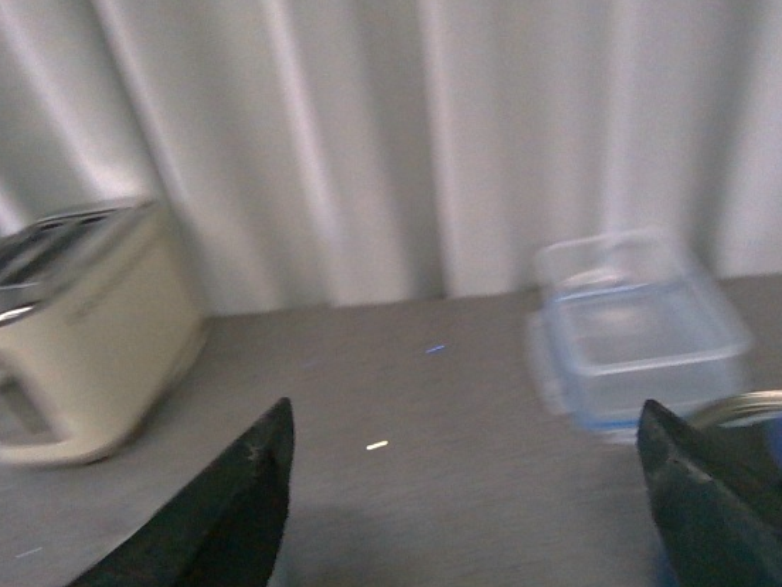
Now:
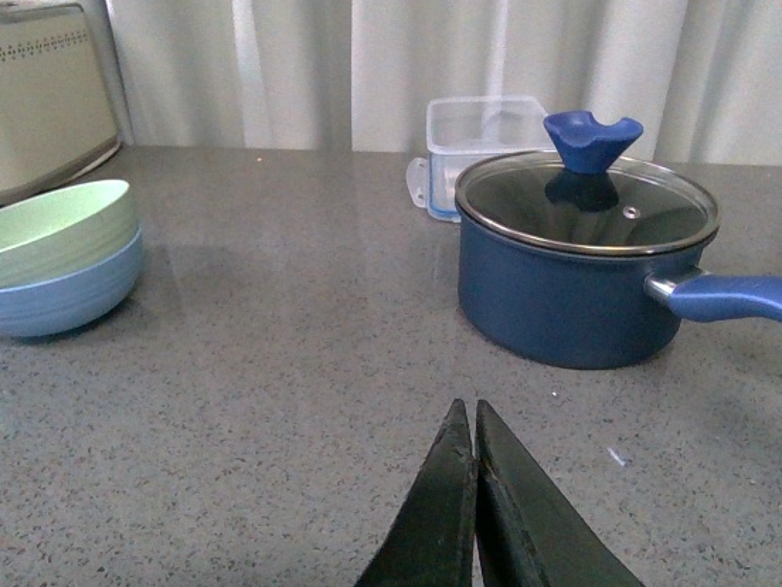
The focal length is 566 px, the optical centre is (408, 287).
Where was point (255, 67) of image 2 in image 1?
[338, 230]
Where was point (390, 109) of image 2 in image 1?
[492, 253]
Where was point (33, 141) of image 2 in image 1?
[128, 375]
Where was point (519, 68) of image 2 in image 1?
[641, 196]
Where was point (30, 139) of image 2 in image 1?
[125, 376]
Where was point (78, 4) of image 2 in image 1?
[146, 202]
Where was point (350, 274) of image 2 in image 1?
[509, 555]
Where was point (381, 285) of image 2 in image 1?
[552, 578]
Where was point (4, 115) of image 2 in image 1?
[98, 368]
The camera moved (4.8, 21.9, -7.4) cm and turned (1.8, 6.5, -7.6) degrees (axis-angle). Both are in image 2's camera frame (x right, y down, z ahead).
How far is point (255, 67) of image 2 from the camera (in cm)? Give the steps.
Same point in image 1: (338, 230)
Lens distortion: small
Without the rotation = (338, 230) rotated by (-1.8, -6.5, 7.6) degrees = (279, 234)
Shift in y = 234 - 67 = 167 px
Pixels from centre = 234 - 287 = -53 px
Depth = (focal length * move down - pixels from centre * move ahead) / shift = (566 * 21.9 - (-53) * (-7.4)) / 167 = (12395.4 - 392.2) / 167 = 12003.2 / 167 = 71.9 cm
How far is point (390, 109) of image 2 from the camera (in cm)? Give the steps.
Same point in image 1: (492, 253)
Lens distortion: small
Without the rotation = (492, 253) rotated by (-1.8, -6.5, 7.6) degrees = (430, 278)
Shift in y = 278 - 109 = 169 px
Pixels from centre = 278 - 287 = -9 px
Depth = (focal length * move down - pixels from centre * move ahead) / shift = (566 * 21.9 - (-9) * (-7.4)) / 169 = (12395.4 - 66.6) / 169 = 12328.8 / 169 = 73.0 cm
